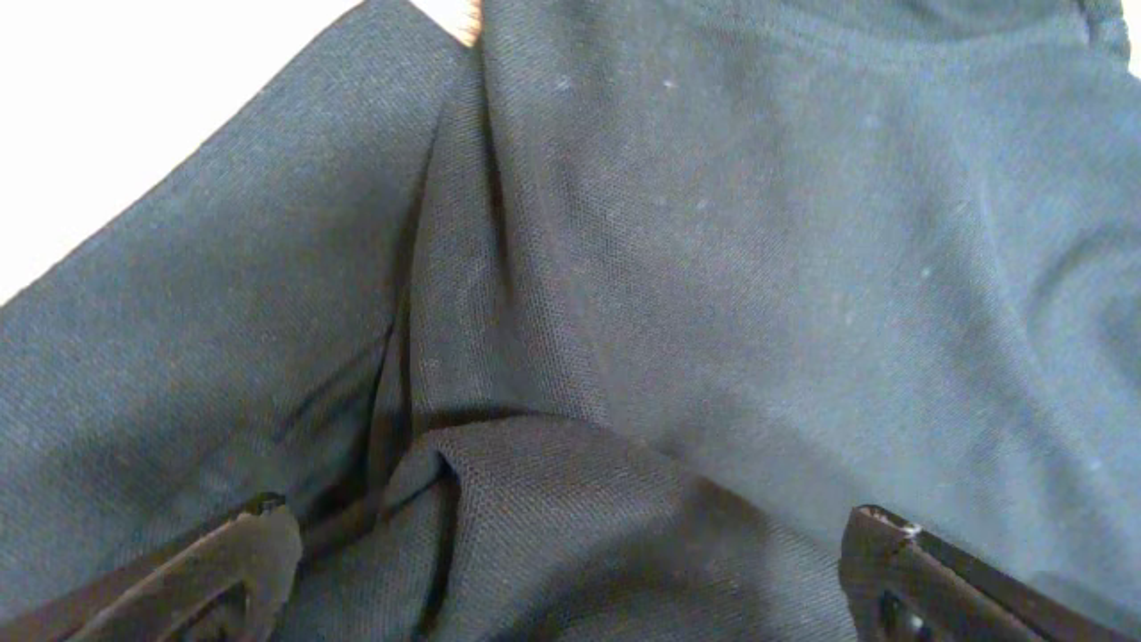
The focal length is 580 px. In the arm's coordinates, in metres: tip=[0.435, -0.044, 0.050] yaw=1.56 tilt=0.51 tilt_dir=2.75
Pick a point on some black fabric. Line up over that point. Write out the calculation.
Black fabric: pixel (655, 277)
Going straight down, the gripper lands at: (524, 453)
Gap right in the image ~ 0.035 m
Gap up in the image ~ 0.047 m
Image right, in the arm's axes = (cos(yaw), sin(yaw)) = (cos(1.56), sin(1.56)) = (0.011, 1.000)
Image up, in the arm's axes = (-sin(yaw), cos(yaw)) = (-1.000, 0.011)
Move = gap right * image right + gap up * image up = 0.035 * (0.011, 1.000) + 0.047 * (-1.000, 0.011) = (-0.047, 0.036) m
Goal = tip + move = (0.435, -0.044) + (-0.047, 0.036) = (0.388, -0.008) m
Distance to move = sqrt((-0.047)**2 + 0.036**2) = 0.059 m
Lined up already (within 0.02 m)? 0.059 >= 0.02, so no
